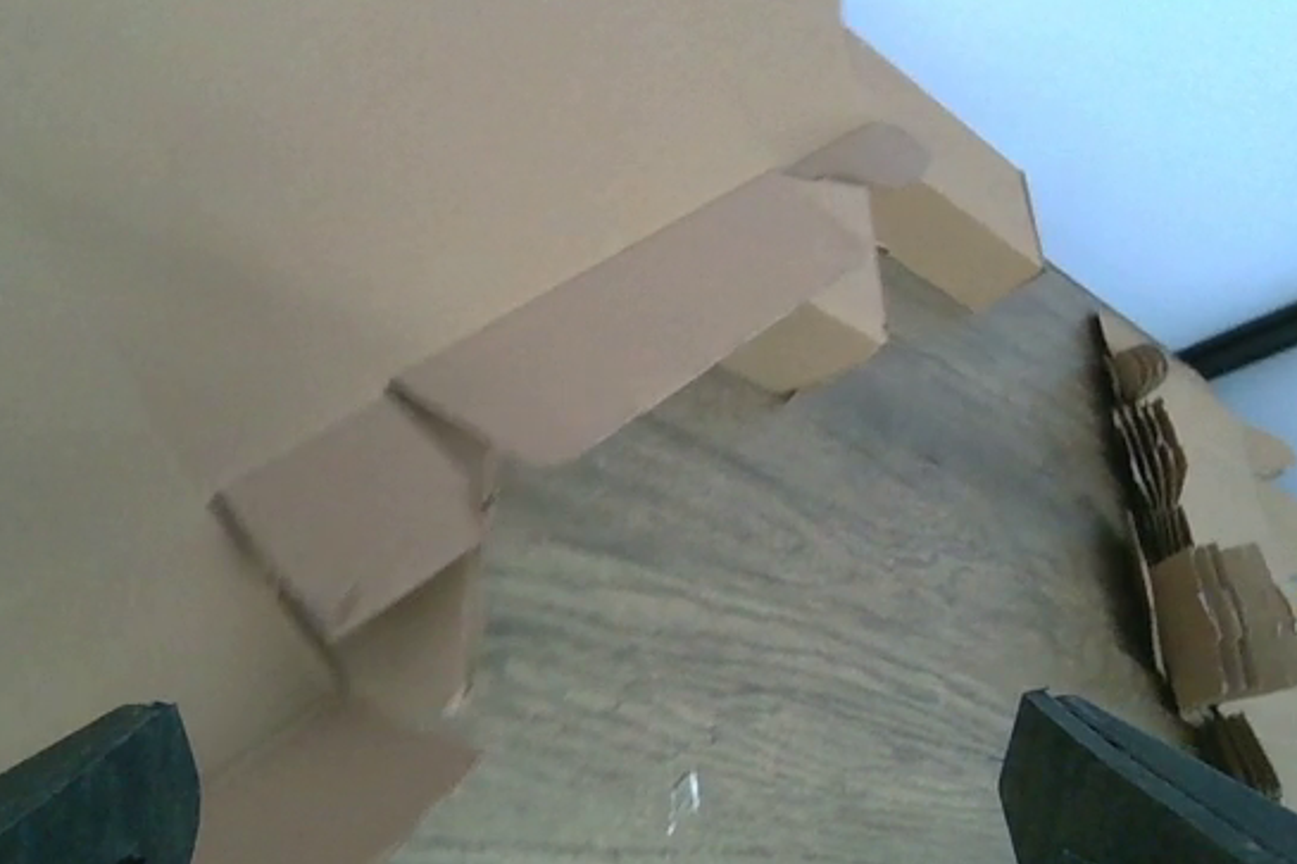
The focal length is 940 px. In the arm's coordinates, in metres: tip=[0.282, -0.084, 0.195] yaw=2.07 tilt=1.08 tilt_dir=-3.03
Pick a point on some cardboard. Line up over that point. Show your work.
Cardboard: at (541, 384)
Spot straight below the gripper: (218, 855)
Gap right in the image: about 0.066 m
Gap up in the image: about 0.129 m
Image right, in the arm's axes = (cos(yaw), sin(yaw)) = (cos(2.07), sin(2.07)) = (-0.479, 0.878)
Image up, in the arm's axes = (-sin(yaw), cos(yaw)) = (-0.878, -0.479)
Move = gap right * image right + gap up * image up = 0.066 * (-0.479, 0.878) + 0.129 * (-0.878, -0.479) = (-0.145, -0.004) m
Goal = tip + move = (0.282, -0.084) + (-0.145, -0.004) = (0.137, -0.088) m
Distance to move = sqrt((-0.145)^2 + (-0.004)^2) = 0.145 m
Lined up to begin with (within 0.02 m)? 0.145 >= 0.02, so no
